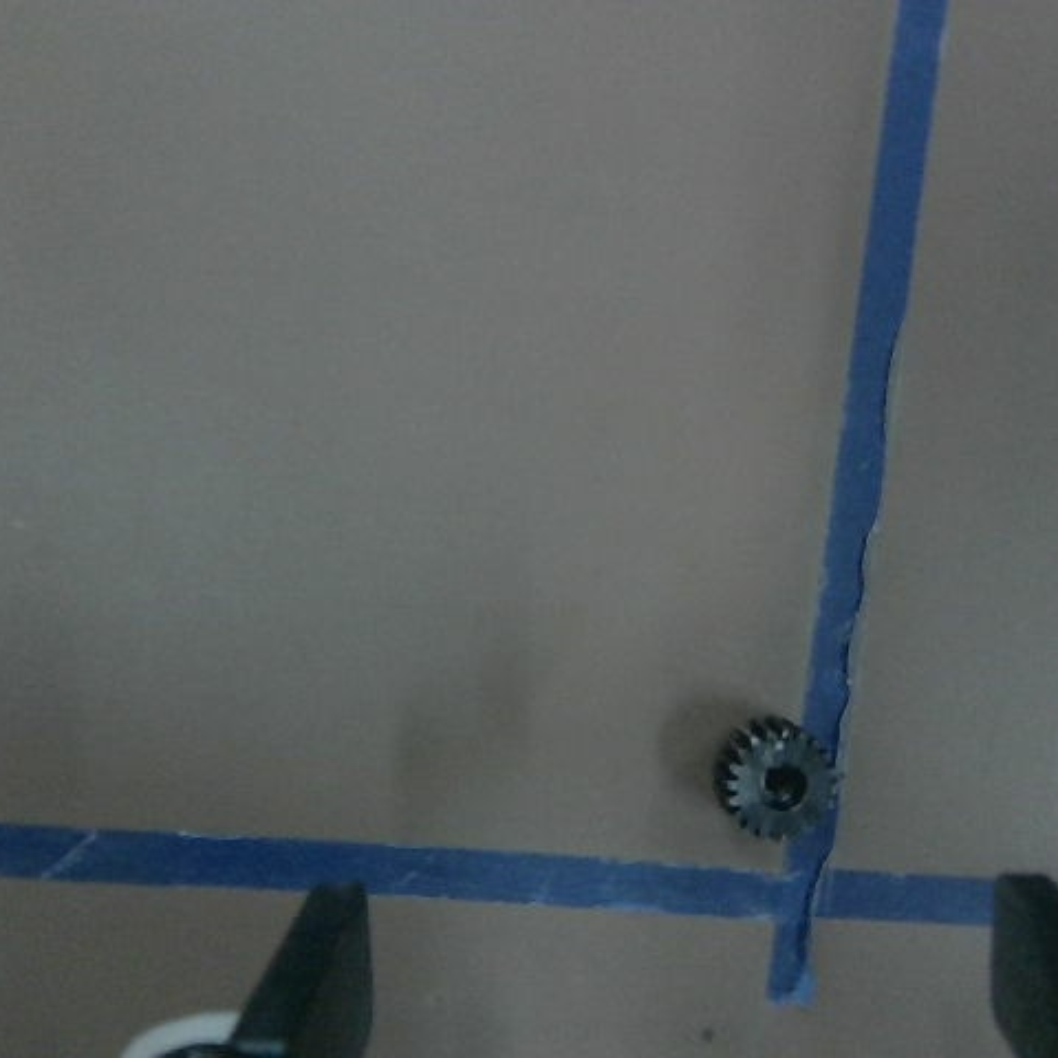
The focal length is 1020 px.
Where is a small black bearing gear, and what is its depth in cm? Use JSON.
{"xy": [776, 781], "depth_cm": 19.8}
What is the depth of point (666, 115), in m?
0.193
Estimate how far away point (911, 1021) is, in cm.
20.8
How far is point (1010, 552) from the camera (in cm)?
20.5
